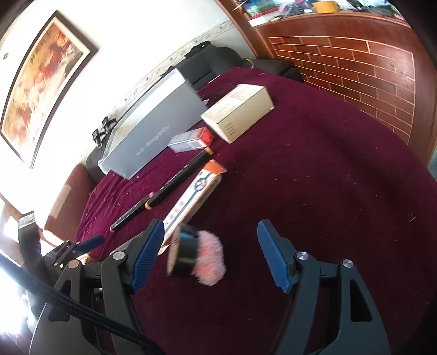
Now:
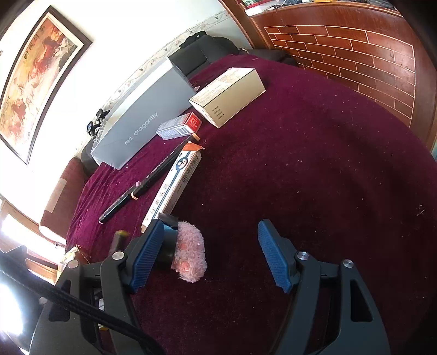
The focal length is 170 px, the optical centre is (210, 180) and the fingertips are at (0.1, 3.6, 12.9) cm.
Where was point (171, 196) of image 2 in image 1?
[189, 208]
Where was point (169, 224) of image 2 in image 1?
[191, 233]
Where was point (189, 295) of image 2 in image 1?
[206, 298]
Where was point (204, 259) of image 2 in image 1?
[223, 263]
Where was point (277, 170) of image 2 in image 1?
[285, 184]
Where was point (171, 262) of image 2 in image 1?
[192, 268]
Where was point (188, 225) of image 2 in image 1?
[208, 233]
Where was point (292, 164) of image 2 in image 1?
[299, 179]
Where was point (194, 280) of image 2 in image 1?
[213, 283]
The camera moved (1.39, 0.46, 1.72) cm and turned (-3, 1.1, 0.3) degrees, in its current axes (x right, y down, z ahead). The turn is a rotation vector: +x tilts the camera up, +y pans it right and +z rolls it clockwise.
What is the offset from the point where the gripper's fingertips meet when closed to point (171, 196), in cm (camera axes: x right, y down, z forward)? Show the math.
Same point in image 1: (189, 208)
Lens distortion: small
With the camera's turn undone = (189, 208) rotated by (3, -1.1, -0.3) degrees = (186, 199)
Disparity in x = 186 − 171 = 15 px
Pixels from centre = 186 − 210 = -24 px
Depth = (focal length × move right − pixels from centre × move ahead) / disparity = (170 × 1.39 − (-24) × 1.72) / 15 = (236.3 − (-41.28)) / 15 = 277.58 / 15 = 18.5 cm
Right of the camera = (x − centre x) × depth / focal length = (171 − 210) × 18.5 / 170 = -4.2 cm
Down from the camera = (y − centre y) × depth / focal length = (196 − 180) × 18.5 / 170 = 1.7 cm
From the fingertips = (right, down, depth) − fingertips = (-4.2, 1.7, 18.5) − (0.1, 3.6, 12.9) = (-4.3, -1.9, 5.6) cm
Would the fingertips close on that exact spot? no
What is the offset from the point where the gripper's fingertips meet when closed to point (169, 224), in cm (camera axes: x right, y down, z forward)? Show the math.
Same point in image 1: (191, 233)
Lens distortion: too large to triangulate
Depth ≈ 13.9 cm
Right of the camera ≈ -3.5 cm
Down from the camera ≈ 3.8 cm
From the fingertips = (right, down, depth) − fingertips = (-3.5, 3.8, 13.9) − (0.1, 3.6, 12.9) = (-3.6, 0.2, 1.0) cm
Would the fingertips close on that exact spot? maybe
